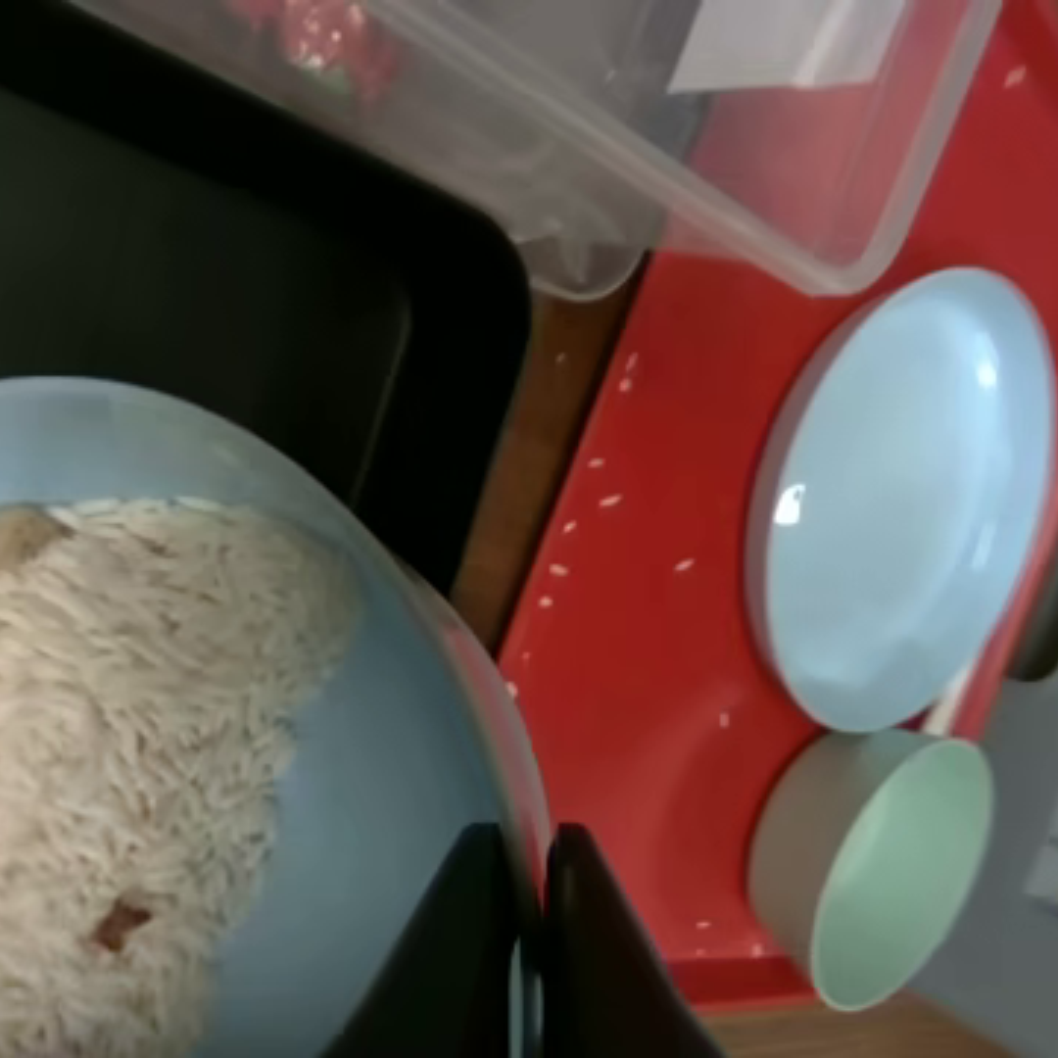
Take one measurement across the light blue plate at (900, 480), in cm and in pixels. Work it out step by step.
Actual size: about 18.8 cm
Edge pixels: (823, 721), (973, 272)
Size in the image = sqrt((973 - 823)^2 + (721 - 272)^2) = 473 px
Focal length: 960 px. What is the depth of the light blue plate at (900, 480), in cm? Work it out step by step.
Depth = focal length * actual size / size in the image = 960 * 18.8 / 473 = 38.2 cm
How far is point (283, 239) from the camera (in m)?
0.22
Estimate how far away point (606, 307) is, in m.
0.28
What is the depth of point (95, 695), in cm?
13.9
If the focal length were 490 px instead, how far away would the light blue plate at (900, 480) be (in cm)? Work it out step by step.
Depth = focal length * actual size / size in the image = 490 * 18.8 / 473 = 19.5 cm
